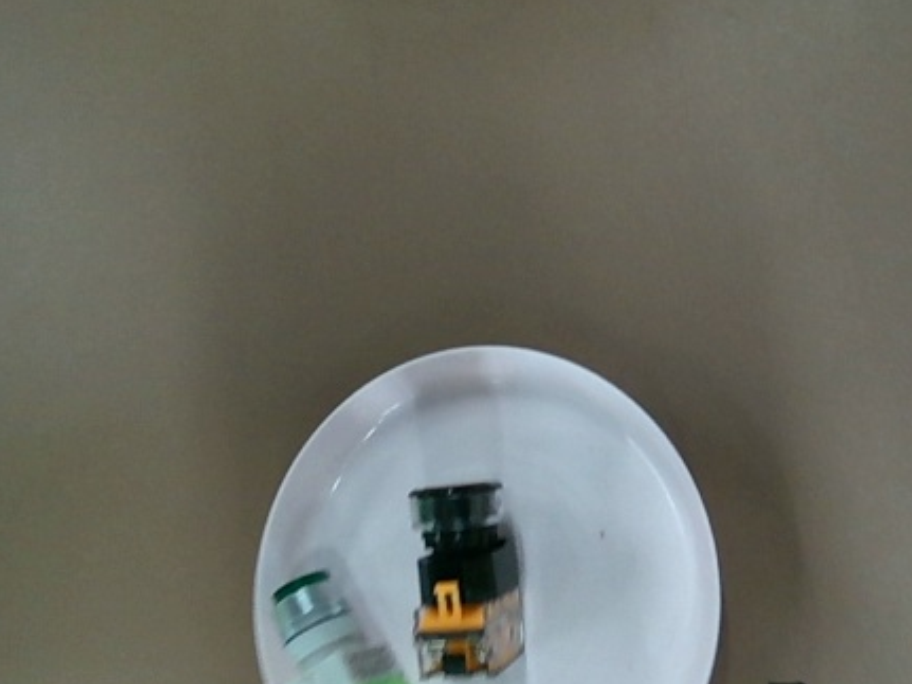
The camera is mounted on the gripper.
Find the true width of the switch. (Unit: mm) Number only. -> 38
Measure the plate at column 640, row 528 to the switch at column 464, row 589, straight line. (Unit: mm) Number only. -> 67
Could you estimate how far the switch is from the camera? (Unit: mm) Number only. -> 285
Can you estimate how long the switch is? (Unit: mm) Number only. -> 66
